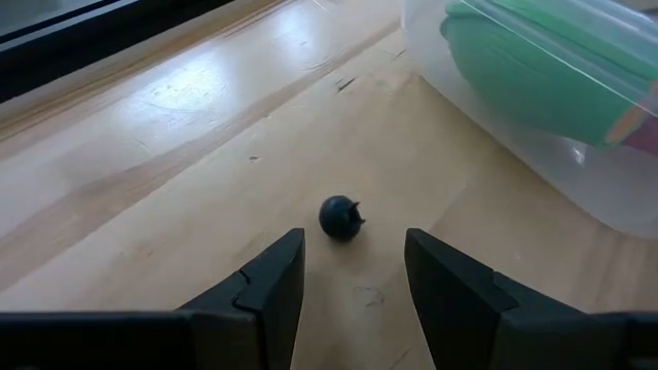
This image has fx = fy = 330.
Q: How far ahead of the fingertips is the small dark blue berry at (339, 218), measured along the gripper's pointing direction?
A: 12 millimeters.
